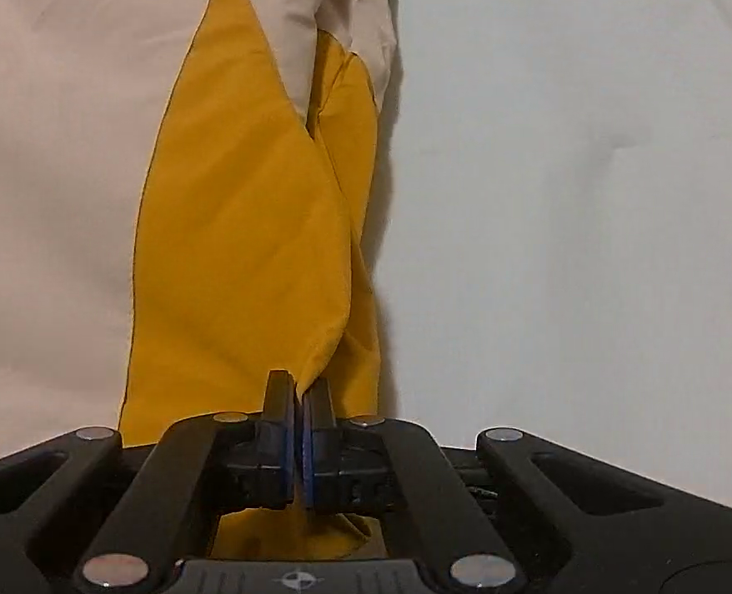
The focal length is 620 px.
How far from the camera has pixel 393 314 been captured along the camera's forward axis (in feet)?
0.787

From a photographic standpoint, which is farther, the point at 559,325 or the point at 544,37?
the point at 544,37

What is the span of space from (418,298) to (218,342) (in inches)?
4.15

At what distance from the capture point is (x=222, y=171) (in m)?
0.170

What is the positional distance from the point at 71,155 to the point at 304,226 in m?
0.079

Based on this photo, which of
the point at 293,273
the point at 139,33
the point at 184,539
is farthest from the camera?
the point at 139,33

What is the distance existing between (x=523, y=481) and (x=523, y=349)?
16.0cm

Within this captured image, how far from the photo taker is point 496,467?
0.285 ft

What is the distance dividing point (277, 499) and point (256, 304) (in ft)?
0.229

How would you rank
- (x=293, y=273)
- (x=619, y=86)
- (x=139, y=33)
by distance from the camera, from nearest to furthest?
1. (x=293, y=273)
2. (x=139, y=33)
3. (x=619, y=86)

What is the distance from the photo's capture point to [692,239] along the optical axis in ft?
0.847

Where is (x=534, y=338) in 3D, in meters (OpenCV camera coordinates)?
(0.066, 0.017, 0.236)

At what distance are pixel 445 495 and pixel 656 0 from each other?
38.1 centimetres

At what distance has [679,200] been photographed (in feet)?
0.878

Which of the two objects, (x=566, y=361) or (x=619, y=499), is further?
(x=566, y=361)

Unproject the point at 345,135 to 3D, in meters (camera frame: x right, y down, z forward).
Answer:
(-0.006, -0.053, 0.199)

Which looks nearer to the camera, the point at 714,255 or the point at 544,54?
the point at 714,255

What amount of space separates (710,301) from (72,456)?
254 mm

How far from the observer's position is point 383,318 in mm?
239

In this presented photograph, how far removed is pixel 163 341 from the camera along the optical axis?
0.521ft

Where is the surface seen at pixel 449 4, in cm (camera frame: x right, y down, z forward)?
(5.1, -16.5, 32.6)

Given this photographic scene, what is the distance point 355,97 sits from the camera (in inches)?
8.06

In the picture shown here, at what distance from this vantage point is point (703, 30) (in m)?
0.326
